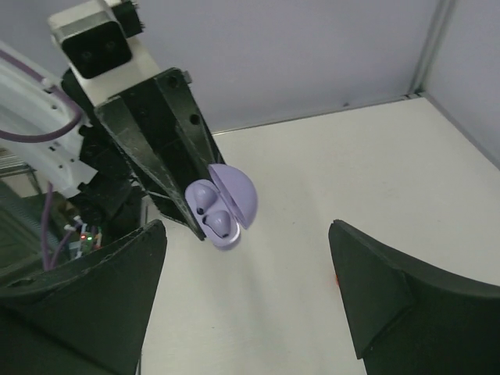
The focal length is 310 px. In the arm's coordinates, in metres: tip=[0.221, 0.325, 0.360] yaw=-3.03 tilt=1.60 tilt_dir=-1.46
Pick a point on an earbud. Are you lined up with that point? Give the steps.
Earbud: at (217, 220)
Going straight down, the gripper lands at: (270, 369)
Error right in the picture ≈ -0.021 m
Error up in the picture ≈ 0.020 m
Picture right, in the arm's axes = (cos(yaw), sin(yaw)) = (cos(-3.03), sin(-3.03)) = (-0.994, -0.111)
Picture up, in the arm's axes = (-sin(yaw), cos(yaw)) = (0.111, -0.994)
Move = error right · picture right + error up · picture up = -0.021 · (-0.994, -0.111) + 0.020 · (0.111, -0.994) = (0.023, -0.018) m
Target = tip + move = (0.221, 0.325) + (0.023, -0.018) = (0.244, 0.307) m
Length of the move = √(0.023² + (-0.018)²) = 0.029 m
Lined up (within 0.02 m)? 0.029 ≥ 0.02, so no
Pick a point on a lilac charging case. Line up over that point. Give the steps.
Lilac charging case: at (233, 187)
Going straight down, the gripper lands at: (270, 369)
Error right in the picture ≈ -0.010 m
Error up in the picture ≈ 0.034 m
Picture right, in the arm's axes = (cos(yaw), sin(yaw)) = (cos(-3.03), sin(-3.03)) = (-0.994, -0.111)
Picture up, in the arm's axes = (-sin(yaw), cos(yaw)) = (0.111, -0.994)
Move = error right · picture right + error up · picture up = -0.010 · (-0.994, -0.111) + 0.034 · (0.111, -0.994) = (0.014, -0.033) m
Target = tip + move = (0.221, 0.325) + (0.014, -0.033) = (0.235, 0.292) m
Length of the move = √(0.014² + (-0.033)²) = 0.036 m
Lined up before the move (within 0.02 m)? 0.036 ≥ 0.02, so no
